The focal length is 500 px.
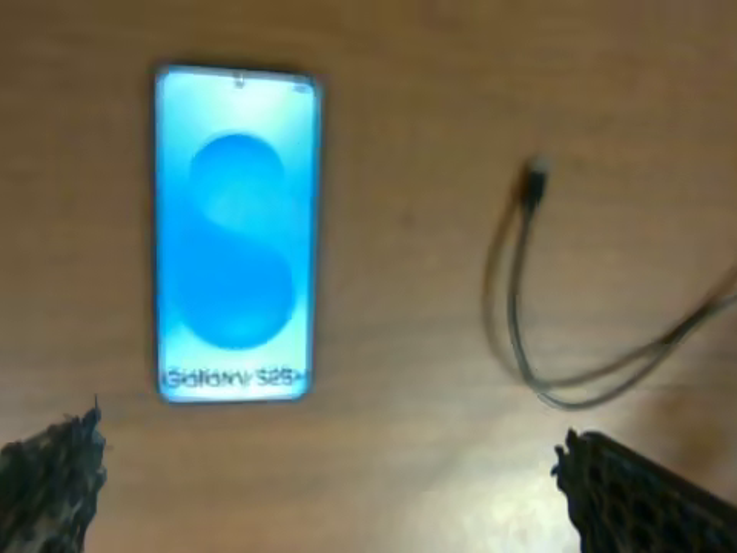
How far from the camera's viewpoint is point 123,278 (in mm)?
231

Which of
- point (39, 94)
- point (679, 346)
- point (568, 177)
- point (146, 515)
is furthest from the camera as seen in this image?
point (679, 346)

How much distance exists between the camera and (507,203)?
0.915 feet

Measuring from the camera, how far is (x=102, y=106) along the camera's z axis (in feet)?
0.719

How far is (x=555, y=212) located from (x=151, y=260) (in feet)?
0.716

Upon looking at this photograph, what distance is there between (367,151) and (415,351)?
11.0cm

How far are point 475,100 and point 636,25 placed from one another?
107 millimetres

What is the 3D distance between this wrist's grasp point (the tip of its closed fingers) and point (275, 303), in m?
0.160

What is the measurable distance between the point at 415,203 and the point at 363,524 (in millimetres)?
183

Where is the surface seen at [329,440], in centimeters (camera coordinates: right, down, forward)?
(-2.2, 8.9, 27.0)

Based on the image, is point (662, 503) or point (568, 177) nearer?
point (662, 503)

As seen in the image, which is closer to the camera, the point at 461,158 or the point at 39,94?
the point at 39,94

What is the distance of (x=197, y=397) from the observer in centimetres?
24.6

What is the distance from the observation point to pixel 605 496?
8.6 centimetres

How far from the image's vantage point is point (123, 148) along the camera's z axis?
0.224 m

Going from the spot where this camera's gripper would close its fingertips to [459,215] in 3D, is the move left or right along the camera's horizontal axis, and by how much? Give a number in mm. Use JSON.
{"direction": "right", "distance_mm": 55}

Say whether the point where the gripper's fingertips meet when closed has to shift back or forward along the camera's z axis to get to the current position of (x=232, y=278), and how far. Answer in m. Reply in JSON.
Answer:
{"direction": "forward", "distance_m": 0.146}

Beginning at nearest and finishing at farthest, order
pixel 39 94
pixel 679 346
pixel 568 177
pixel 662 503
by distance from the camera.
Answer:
pixel 662 503 → pixel 39 94 → pixel 568 177 → pixel 679 346

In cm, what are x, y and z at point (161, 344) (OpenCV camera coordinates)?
(-10.0, 3.3, 23.6)

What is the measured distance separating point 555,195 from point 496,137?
49 millimetres

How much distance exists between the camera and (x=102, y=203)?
0.736ft

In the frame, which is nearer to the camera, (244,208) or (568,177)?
(244,208)

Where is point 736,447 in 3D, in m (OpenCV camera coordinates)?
(0.250, 0.117, 0.350)

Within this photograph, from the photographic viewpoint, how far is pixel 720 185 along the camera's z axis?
12.42 inches

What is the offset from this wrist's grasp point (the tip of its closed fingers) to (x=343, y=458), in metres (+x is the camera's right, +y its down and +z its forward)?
(-0.008, 0.066, 0.179)

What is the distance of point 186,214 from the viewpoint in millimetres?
231

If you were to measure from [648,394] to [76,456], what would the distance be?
332mm
